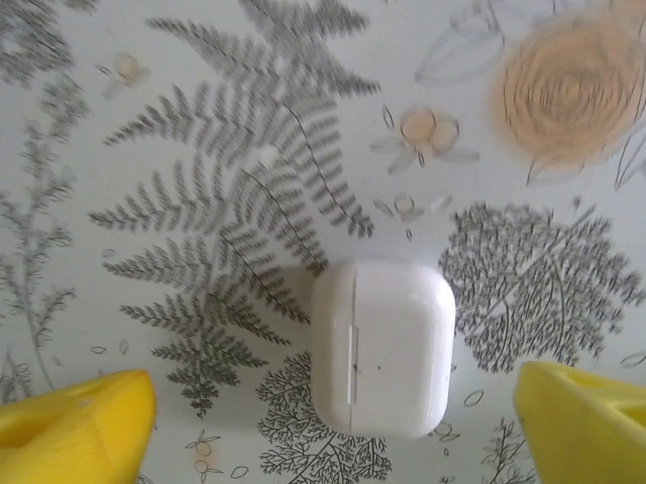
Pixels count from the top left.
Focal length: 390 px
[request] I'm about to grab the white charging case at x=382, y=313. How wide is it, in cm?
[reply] From the image, the width of the white charging case at x=382, y=313 is estimated at 4.3 cm.
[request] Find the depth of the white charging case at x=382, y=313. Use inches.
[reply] The white charging case at x=382, y=313 lies at roughly 4.6 in from the camera.
